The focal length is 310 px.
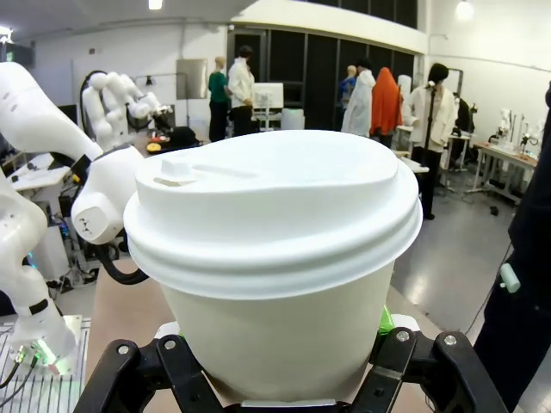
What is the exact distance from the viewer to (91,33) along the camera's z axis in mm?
4580

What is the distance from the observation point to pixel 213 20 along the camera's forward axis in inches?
207.87

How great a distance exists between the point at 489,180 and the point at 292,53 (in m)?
4.675

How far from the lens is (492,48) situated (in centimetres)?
495.0

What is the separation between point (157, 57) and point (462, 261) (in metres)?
6.006

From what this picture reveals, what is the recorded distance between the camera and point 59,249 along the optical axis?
1.956 m

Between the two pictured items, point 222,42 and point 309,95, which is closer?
point 222,42

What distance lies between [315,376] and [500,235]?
13.028 ft

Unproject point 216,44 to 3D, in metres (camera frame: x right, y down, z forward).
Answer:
(-1.191, -3.401, 5.638)

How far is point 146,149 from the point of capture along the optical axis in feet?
6.555

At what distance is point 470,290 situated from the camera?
218.0 centimetres

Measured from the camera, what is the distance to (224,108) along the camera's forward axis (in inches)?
178.02

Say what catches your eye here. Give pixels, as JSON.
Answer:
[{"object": "cup", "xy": [275, 249]}]

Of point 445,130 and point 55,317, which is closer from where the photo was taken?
point 55,317

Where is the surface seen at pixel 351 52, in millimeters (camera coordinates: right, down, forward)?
(1763, -3733, 6495)

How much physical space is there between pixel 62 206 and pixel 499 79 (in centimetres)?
750.6

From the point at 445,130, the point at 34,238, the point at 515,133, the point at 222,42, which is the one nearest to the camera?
the point at 34,238

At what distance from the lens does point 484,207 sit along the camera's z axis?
3.789 m
